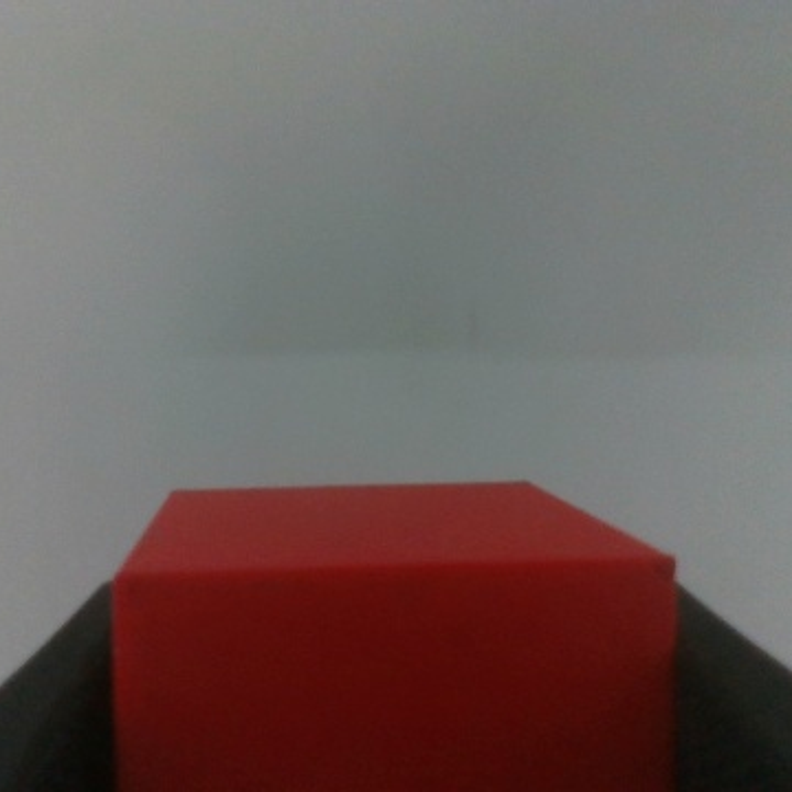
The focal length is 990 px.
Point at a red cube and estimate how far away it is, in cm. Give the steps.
Position in the image: (383, 639)
Edge pixels: (115, 636), (674, 636)
Size in the image = 674 - 115 = 559 px
Actual size ~ 5.3 cm
Distance from the camera = focal length * actual size / size in the image = 990 * 5.3 / 559 = 9.4 cm
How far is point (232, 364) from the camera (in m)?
0.21
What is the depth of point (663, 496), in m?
0.22
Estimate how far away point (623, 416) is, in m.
0.22
